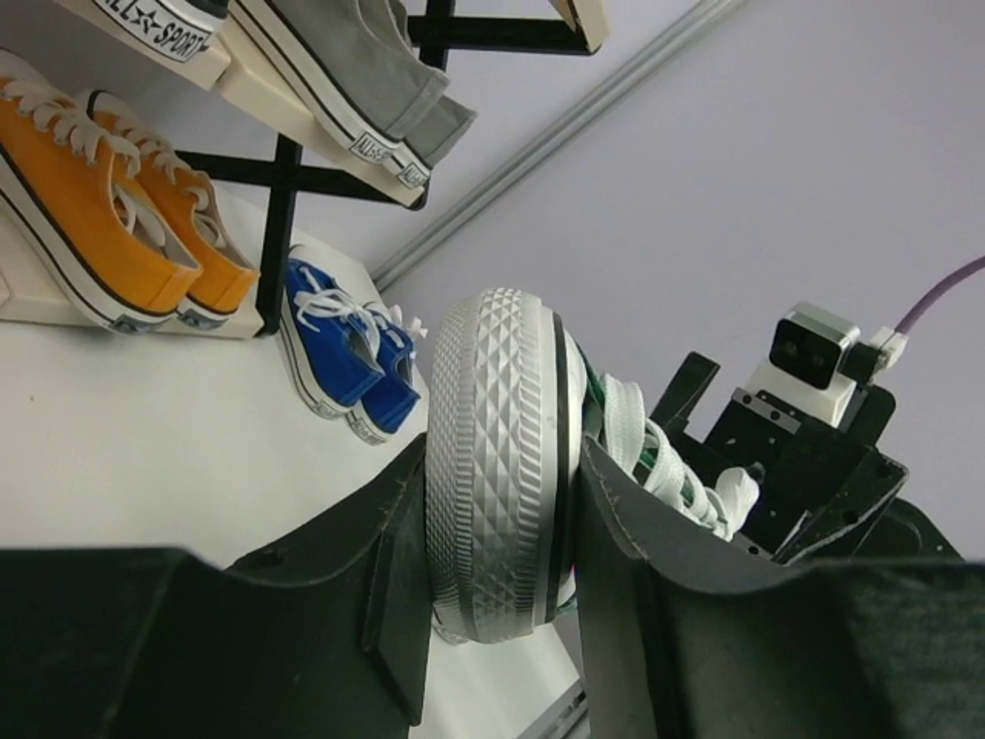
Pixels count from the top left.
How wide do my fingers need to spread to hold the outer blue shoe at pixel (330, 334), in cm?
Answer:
10.0
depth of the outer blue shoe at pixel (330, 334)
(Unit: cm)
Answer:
63.3
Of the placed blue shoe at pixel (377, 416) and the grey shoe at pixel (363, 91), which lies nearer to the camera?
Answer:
grey shoe
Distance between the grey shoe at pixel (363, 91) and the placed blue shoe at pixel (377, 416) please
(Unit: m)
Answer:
0.361
